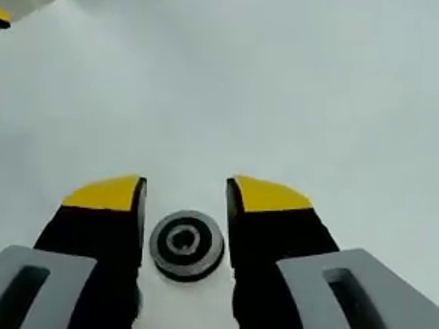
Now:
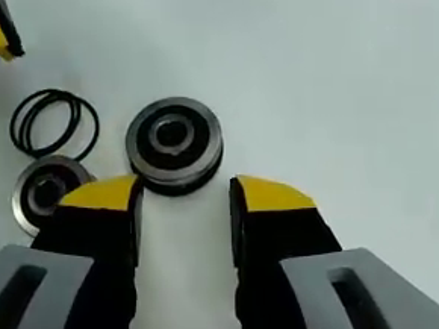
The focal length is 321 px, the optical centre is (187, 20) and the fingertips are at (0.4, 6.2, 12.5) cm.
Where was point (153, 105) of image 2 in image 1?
[168, 217]
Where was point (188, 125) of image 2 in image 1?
[195, 232]
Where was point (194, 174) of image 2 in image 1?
[203, 265]
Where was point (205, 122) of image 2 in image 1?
[207, 229]
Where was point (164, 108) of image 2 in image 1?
[176, 220]
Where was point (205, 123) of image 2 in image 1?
[207, 230]
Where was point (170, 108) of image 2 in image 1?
[181, 220]
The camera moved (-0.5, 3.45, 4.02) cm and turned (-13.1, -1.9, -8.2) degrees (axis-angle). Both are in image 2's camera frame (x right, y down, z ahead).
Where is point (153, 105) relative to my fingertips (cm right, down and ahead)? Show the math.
In image 1: (168, 217)
Lens distortion: too large to triangulate
Depth ≈ 14.3 cm
Right of the camera = (x − centre x) × depth / focal length = (153 − 187) × 14.3 / 321 = -1.5 cm
Down from the camera = (y − centre y) × depth / focal length = (105 − 20) × 14.3 / 321 = 3.8 cm
Offset = (right, down, depth) − fingertips = (-1.5, 3.8, 14.3) − (0.4, 6.2, 12.5) = (-1.9, -2.4, 1.8) cm
If I closed now, would that point be between the fingertips? no
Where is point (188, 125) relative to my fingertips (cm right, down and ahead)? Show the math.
In image 1: (195, 232)
Lens distortion: too large to triangulate
Depth ≈ 13.2 cm
Right of the camera ≈ 0.1 cm
Down from the camera ≈ 4.5 cm
Offset = (right, down, depth) − fingertips = (0.1, 4.5, 13.2) − (0.4, 6.2, 12.5) = (-0.3, -1.7, 0.7) cm
If I closed now, would that point be between the fingertips? maybe
